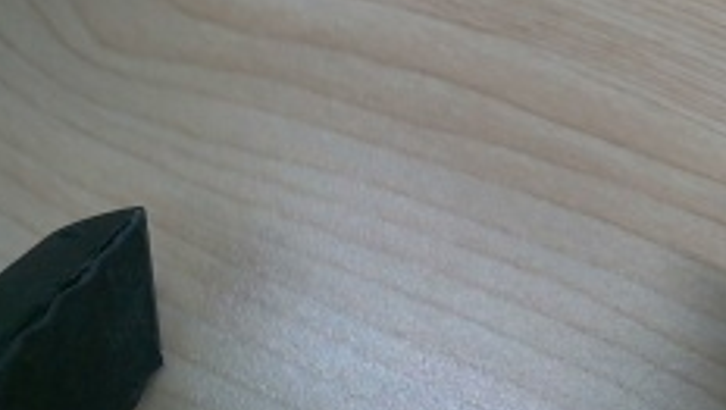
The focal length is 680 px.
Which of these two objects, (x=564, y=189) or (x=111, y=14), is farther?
(x=111, y=14)

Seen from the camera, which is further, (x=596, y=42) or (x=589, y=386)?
(x=596, y=42)

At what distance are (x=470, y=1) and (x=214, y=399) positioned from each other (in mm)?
85

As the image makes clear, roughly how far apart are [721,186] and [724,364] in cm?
3.0

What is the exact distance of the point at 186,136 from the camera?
0.389 ft

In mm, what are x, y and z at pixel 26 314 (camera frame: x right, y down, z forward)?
(-31, 10, 64)

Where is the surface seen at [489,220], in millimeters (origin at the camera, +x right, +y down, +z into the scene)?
(20, 2, 109)

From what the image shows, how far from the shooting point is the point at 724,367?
3.79 inches

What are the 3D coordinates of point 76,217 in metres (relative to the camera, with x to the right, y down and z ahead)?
(-0.046, 0.002, 0.112)

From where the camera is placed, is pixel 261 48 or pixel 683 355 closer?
pixel 683 355

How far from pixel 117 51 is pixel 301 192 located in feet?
0.153

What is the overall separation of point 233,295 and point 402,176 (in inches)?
1.30

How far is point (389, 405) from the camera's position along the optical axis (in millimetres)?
96

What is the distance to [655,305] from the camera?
0.101 meters

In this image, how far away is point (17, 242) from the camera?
0.110m

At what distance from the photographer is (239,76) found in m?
0.124

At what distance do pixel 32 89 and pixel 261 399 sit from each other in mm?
71

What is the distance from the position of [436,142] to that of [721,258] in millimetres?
49

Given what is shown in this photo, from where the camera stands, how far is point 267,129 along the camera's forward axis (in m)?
0.118

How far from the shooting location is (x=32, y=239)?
0.111 meters

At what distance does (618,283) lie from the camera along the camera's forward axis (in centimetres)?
10.3
